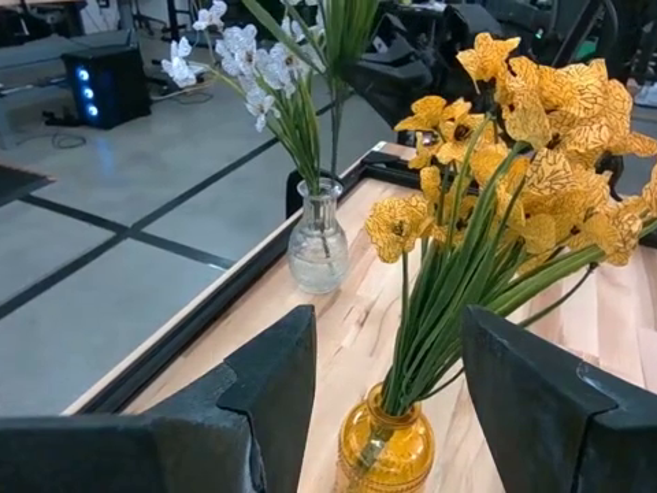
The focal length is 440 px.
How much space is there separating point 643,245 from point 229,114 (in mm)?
3383

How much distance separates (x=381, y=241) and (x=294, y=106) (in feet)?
0.815

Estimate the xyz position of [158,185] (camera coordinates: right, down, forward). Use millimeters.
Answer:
(-960, -344, 2550)

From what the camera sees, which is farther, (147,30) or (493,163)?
(147,30)

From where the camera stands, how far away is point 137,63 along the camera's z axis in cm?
329.8

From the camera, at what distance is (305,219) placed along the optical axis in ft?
1.698

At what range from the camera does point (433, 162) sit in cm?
22.6

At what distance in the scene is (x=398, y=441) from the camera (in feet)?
0.886

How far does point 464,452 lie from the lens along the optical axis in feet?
1.216

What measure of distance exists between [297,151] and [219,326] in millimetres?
205

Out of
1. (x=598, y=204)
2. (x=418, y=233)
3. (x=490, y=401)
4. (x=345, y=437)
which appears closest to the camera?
(x=490, y=401)

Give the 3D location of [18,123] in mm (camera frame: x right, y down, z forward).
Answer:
(-2189, -866, 3214)

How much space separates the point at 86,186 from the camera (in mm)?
2493

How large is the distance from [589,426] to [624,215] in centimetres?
12.5

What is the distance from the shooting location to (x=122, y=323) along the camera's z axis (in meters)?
1.618

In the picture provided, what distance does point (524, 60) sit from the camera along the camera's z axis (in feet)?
0.477

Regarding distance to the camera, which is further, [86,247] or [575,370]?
[86,247]
